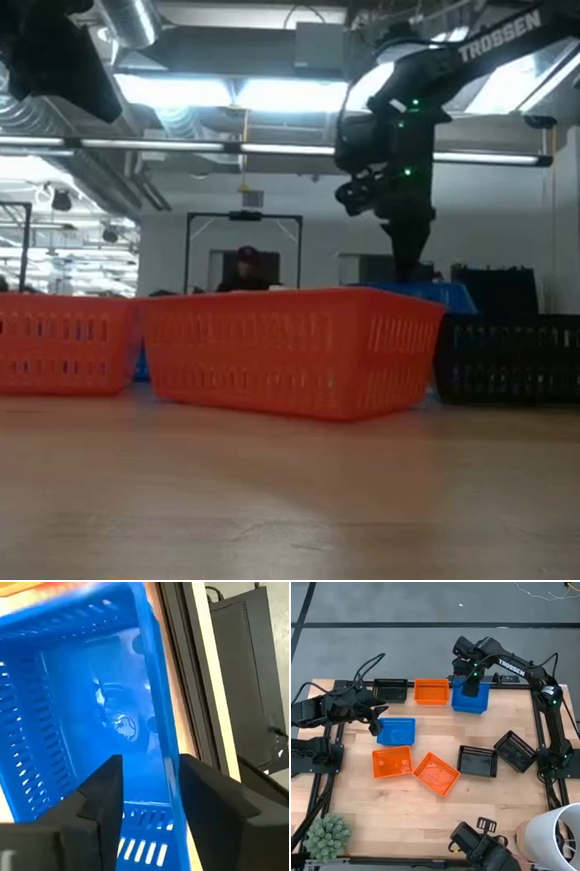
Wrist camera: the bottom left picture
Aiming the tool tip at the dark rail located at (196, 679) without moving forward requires forty-five millimetres right and nineteen millimetres up.
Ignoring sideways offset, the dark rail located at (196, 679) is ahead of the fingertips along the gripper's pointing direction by one hundred seven millimetres.
